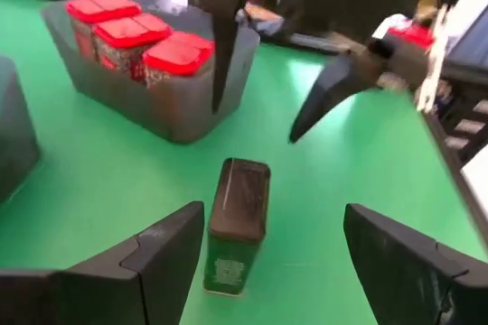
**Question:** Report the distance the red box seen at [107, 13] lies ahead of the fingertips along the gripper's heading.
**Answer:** Roughly 0.23 m.

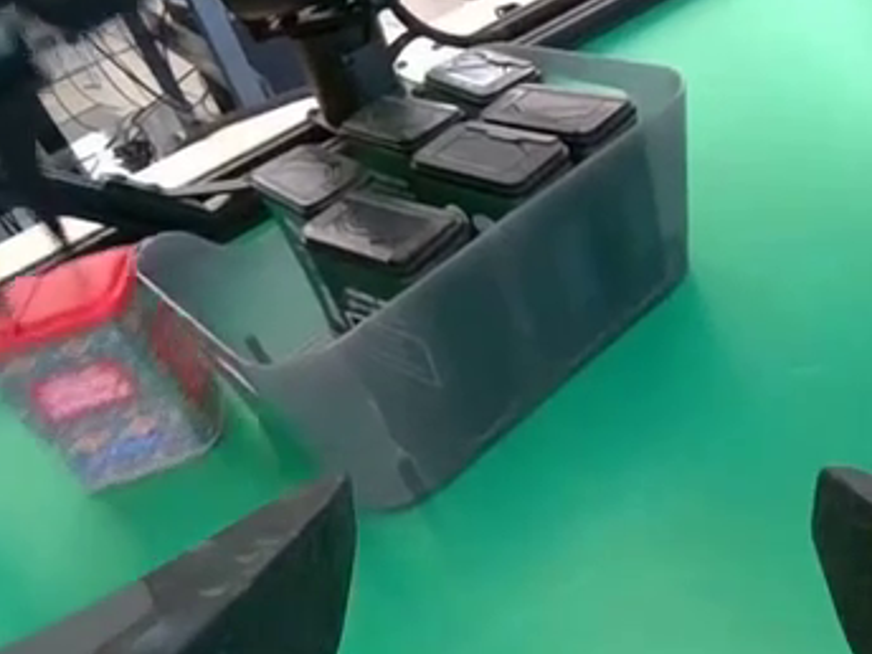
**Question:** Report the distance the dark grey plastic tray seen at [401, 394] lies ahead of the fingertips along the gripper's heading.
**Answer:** Roughly 0.15 m.

